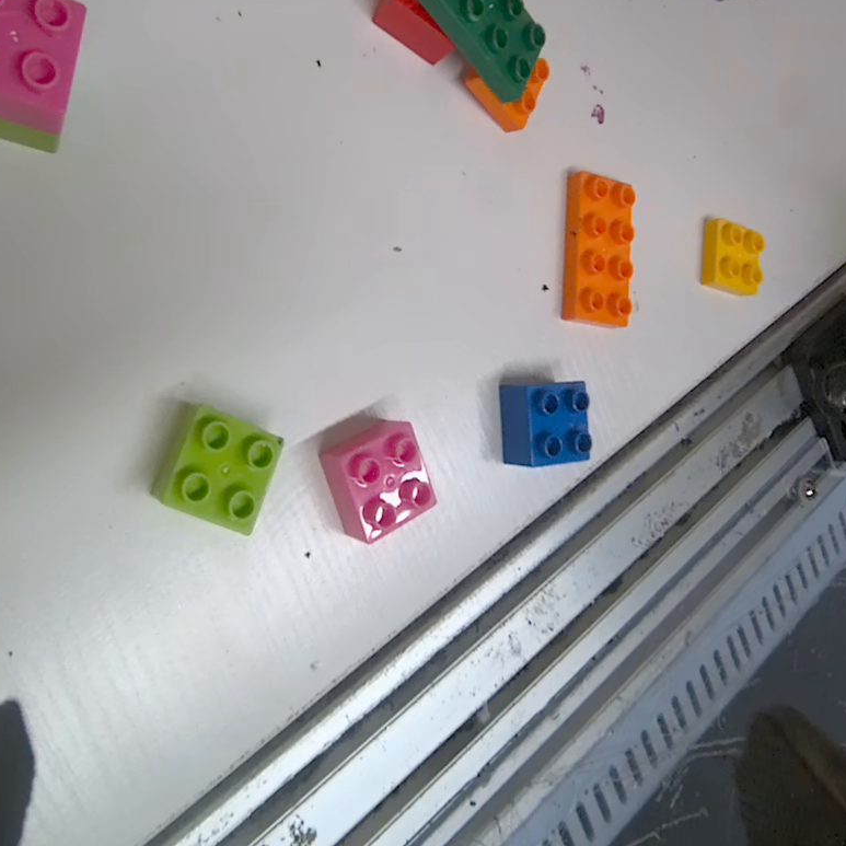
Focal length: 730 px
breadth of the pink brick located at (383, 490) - 0.035 metres
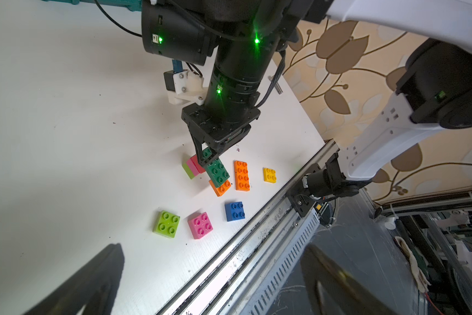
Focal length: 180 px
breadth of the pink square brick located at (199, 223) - 0.035 metres
